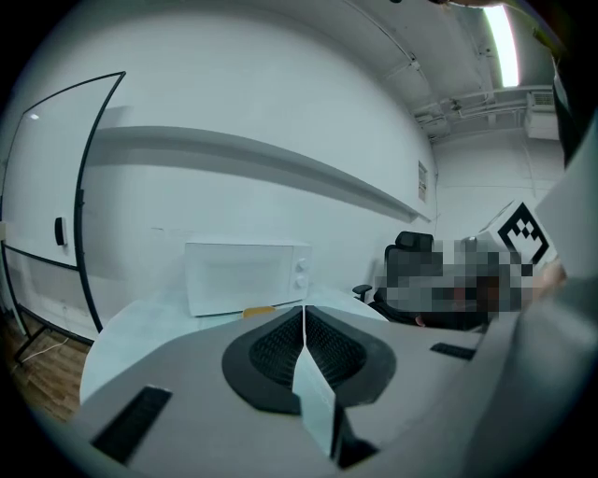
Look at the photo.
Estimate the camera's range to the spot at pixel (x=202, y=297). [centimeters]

around 36.9 cm

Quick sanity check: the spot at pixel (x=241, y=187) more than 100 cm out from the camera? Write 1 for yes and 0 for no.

0

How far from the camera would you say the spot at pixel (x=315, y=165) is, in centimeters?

around 84.9 cm

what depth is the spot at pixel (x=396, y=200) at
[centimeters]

around 129.3 cm

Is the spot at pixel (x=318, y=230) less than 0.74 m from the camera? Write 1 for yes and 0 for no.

0

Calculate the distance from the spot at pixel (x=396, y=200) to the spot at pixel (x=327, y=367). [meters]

around 1.646 m

